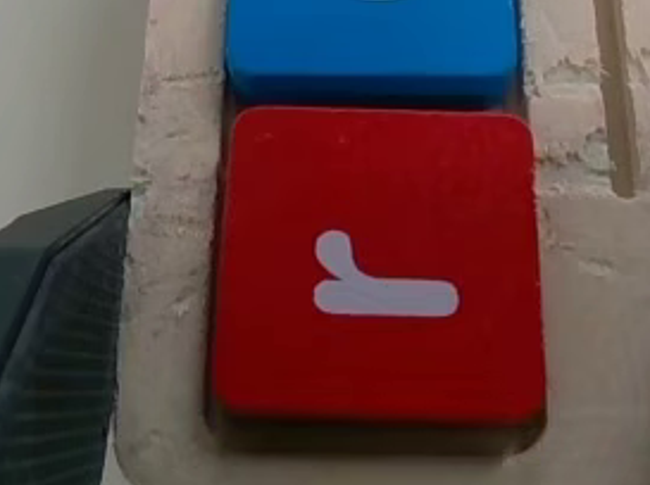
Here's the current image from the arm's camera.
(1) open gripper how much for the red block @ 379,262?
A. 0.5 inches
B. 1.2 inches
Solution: B.
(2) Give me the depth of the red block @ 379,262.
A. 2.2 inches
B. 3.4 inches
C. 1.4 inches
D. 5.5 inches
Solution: B.
